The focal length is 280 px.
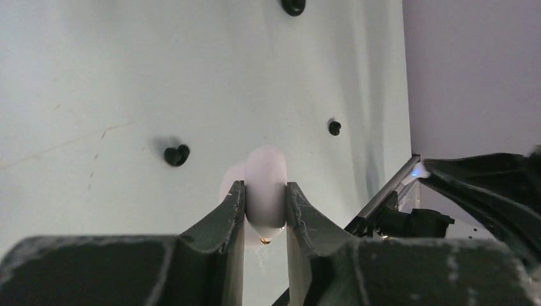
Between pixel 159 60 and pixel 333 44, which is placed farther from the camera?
pixel 333 44

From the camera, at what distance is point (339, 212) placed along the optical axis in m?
0.528

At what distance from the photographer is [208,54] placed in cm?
30.2

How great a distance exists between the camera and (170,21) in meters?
0.270

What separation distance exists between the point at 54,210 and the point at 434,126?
0.877 meters

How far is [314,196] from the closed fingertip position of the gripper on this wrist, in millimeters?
331

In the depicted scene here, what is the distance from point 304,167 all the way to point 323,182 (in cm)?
6.2

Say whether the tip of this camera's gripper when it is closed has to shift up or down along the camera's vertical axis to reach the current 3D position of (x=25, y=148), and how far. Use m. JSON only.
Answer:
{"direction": "up", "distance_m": 0.022}

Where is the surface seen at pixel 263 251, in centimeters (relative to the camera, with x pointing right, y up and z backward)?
(-1.2, -13.9, -38.7)

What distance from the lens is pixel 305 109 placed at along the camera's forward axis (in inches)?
17.01

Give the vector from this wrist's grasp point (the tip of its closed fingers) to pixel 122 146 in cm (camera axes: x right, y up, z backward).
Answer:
(-13.4, 2.5, -9.6)

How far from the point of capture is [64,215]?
0.716ft

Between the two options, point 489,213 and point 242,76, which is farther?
point 242,76

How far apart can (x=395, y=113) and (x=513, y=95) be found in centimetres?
27.1

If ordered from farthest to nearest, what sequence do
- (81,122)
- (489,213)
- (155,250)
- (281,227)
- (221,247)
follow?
(489,213) > (81,122) > (281,227) > (221,247) > (155,250)

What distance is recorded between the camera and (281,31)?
1.250 feet

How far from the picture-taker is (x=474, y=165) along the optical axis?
0.903 feet

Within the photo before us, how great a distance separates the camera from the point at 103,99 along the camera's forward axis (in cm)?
23.3

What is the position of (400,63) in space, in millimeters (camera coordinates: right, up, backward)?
(328, 231, -702)

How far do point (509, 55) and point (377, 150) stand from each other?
37.7cm

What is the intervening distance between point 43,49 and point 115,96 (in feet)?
0.185

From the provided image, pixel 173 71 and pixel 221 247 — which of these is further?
pixel 173 71

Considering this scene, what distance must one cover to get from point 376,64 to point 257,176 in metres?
0.556

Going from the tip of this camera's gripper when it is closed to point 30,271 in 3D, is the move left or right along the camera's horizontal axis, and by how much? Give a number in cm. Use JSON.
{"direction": "left", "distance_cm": 2.7}

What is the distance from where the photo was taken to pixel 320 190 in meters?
0.477

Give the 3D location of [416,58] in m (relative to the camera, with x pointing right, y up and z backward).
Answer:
(0.401, 0.264, -0.760)

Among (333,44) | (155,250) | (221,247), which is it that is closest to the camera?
(155,250)
